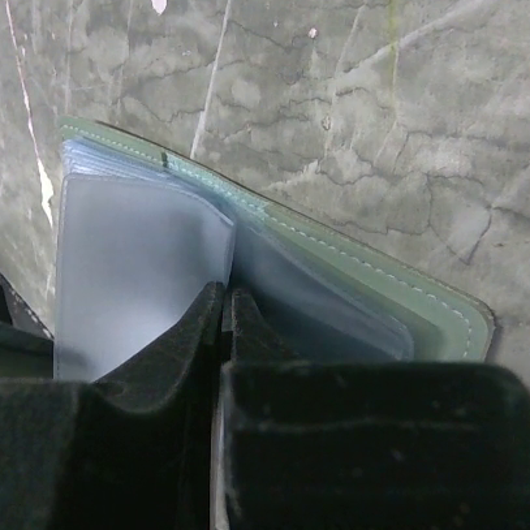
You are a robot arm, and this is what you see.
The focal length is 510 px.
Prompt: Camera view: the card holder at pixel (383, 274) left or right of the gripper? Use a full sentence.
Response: To bring the tool in line with the card holder at pixel (383, 274), nudge it right.

